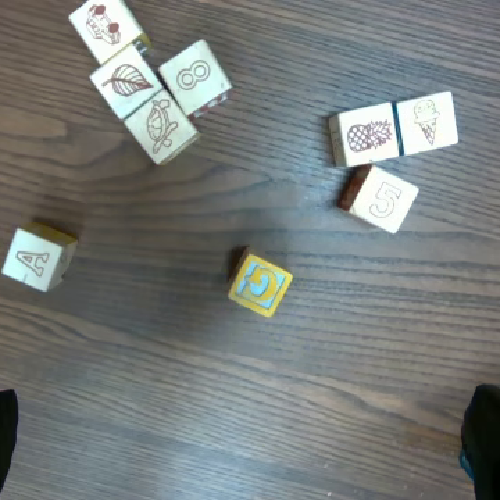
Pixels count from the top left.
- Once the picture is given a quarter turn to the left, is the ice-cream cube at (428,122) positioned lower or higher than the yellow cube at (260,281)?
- Higher.
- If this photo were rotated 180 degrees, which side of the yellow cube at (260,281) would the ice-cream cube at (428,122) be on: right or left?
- Left.
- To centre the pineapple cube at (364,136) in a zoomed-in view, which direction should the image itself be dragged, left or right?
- Left.
